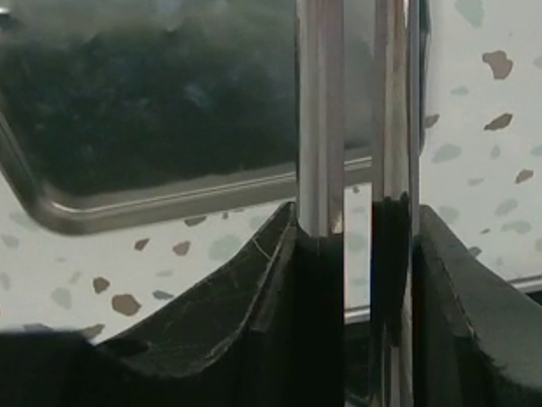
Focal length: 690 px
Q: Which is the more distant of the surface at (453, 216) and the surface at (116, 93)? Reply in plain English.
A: The surface at (453, 216), it's more distant.
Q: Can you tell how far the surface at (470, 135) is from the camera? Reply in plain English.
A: Maybe 34.2 cm.
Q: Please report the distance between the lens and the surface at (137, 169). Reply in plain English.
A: I'd say 33.4 cm.
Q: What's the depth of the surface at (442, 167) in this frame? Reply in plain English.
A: That's 35.5 cm.
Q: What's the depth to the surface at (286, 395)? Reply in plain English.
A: Around 10.5 cm.
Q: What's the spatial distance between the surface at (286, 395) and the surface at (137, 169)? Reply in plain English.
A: 24.2 cm or so.
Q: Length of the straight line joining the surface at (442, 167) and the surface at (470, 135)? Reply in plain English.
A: Roughly 2.3 cm in a straight line.
